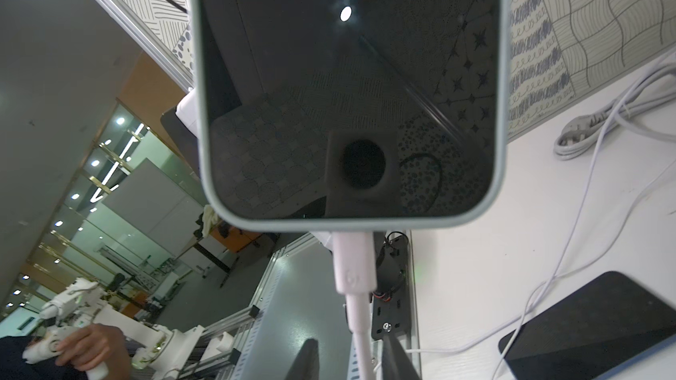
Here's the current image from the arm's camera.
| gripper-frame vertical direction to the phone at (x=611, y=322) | down |
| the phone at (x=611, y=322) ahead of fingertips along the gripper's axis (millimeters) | 122 |
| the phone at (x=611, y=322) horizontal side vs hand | right |
